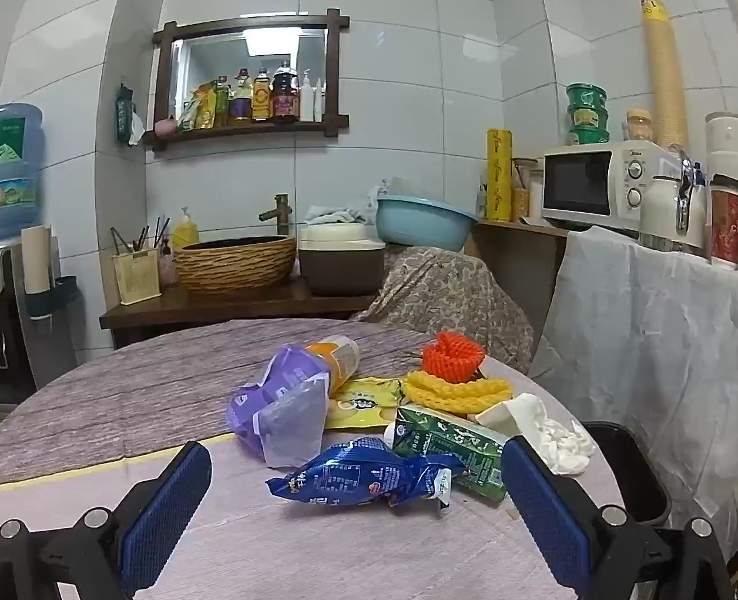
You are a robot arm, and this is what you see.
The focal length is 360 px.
Input: The purple bag at column 284, row 408 vs the round table at column 90, row 415, which is nearer the lens?
[A] the purple bag
[B] the round table
Output: [A] the purple bag
Input: Compute the depth of the blue snack wrapper at column 361, row 477 in camera coordinates.
[A] 47.9 cm
[B] 22.8 cm
Output: [B] 22.8 cm
Input: What's the distance to the orange bottle at column 336, row 355 from the camera position?
[A] 61.7 cm
[B] 94.0 cm
[C] 26.7 cm
[D] 40.6 cm
Output: [D] 40.6 cm
Input: Estimate how far from the lens the green carton at column 449, row 444 is.
[A] 27.8 cm
[B] 9.0 cm
[C] 5.1 cm
[D] 15.8 cm
Output: [A] 27.8 cm
Input: How far is the spot at pixel column 90, row 110 from me, looking through this camera?
[A] 70.4 cm
[B] 23.8 cm
[C] 13.8 cm
[D] 40.9 cm
Output: [A] 70.4 cm
